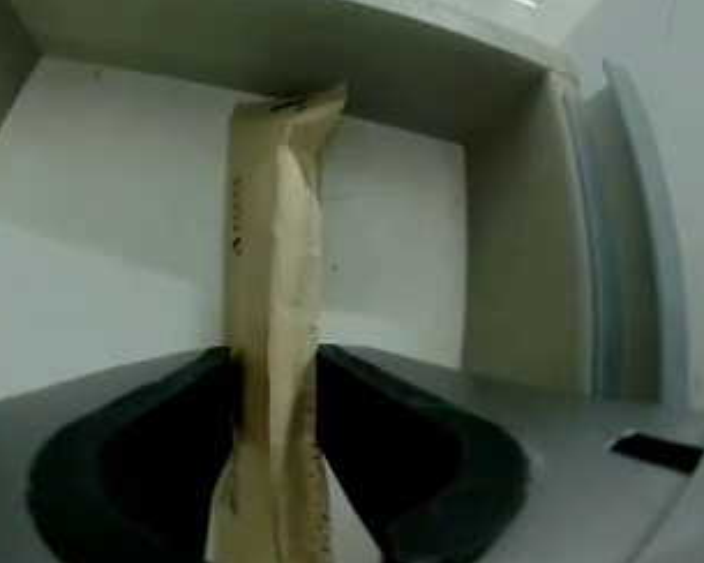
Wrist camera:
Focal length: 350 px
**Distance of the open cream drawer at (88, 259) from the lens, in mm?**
approximately 103 mm

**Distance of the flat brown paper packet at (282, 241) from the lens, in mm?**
approximately 102 mm

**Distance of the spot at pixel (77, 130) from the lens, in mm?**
approximately 101 mm

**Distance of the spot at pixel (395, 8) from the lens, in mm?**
approximately 88 mm

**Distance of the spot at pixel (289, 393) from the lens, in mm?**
approximately 104 mm

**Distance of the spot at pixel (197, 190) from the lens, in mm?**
approximately 117 mm

